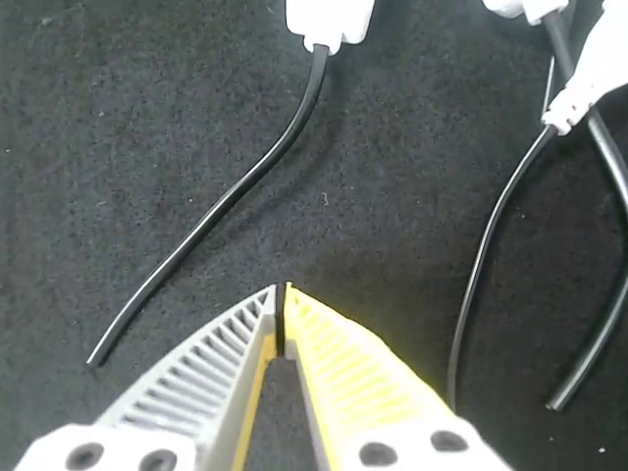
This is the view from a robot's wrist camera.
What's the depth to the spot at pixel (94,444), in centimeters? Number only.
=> 7.1
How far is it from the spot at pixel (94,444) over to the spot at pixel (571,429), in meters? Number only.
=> 0.130
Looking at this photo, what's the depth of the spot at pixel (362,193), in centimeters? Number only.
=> 15.1
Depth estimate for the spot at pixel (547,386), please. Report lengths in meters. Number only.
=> 0.135
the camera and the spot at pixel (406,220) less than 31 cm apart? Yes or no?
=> yes
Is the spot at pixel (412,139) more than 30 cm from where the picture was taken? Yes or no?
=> no
